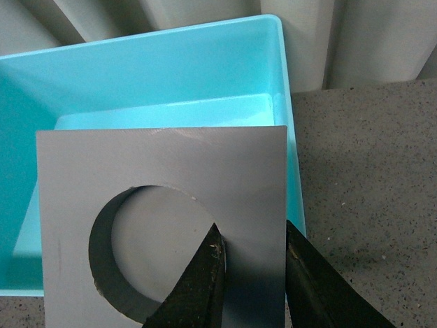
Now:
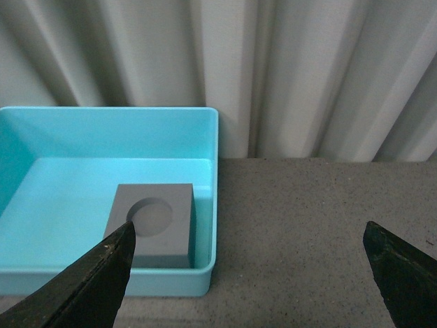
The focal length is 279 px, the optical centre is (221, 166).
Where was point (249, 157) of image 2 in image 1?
[324, 87]
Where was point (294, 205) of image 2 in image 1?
[402, 157]
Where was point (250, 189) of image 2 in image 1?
[333, 136]
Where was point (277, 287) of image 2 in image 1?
[386, 284]
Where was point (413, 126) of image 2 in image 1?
out of view
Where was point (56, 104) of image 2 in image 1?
[57, 44]
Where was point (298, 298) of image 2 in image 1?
[420, 302]
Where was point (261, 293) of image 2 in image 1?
[362, 292]
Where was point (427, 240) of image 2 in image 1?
out of view
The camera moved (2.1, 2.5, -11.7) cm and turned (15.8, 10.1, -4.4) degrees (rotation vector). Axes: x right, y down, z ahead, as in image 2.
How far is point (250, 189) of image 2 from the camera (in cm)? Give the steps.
In image 1: (333, 136)
Lens distortion: small
Without the rotation = (333, 136) rotated by (-15.8, -10.1, 4.4) degrees = (279, 220)
Parallax in y = 220 - 189 = 31 px
Pixels from centre = 220 - 166 = 54 px
Depth = (focal length × move down - pixels from centre × move ahead) / parallax = (279 × 2.5 - 54 × (-11.7)) / 31 = (697.5 - (-631.8)) / 31 = 1329.3 / 31 = 42.9 cm
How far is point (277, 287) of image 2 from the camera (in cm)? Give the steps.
In image 1: (386, 284)
Lens distortion: small
Without the rotation = (386, 284) rotated by (-15.8, -10.1, 4.4) degrees = (334, 386)
Parallax in y = 386 - 287 = 99 px
Pixels from centre = 386 - 166 = 220 px
Depth = (focal length × move down - pixels from centre × move ahead) / parallax = (279 × 2.5 - 220 × (-11.7)) / 99 = (697.5 - (-2574)) / 99 = 3271.5 / 99 = 33.0 cm
